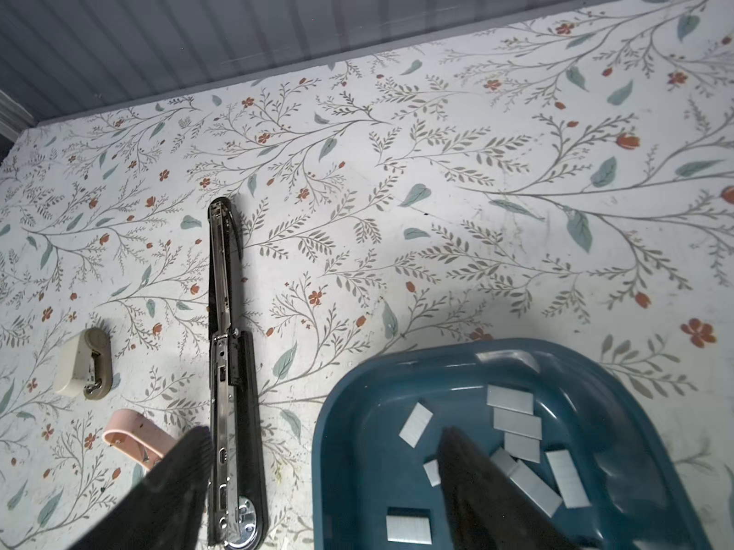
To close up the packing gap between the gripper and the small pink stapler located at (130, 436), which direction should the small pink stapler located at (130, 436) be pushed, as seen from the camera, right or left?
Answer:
right
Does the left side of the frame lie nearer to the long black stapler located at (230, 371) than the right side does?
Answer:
yes
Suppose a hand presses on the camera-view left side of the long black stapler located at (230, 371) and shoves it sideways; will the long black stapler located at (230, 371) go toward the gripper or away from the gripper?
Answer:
toward the gripper
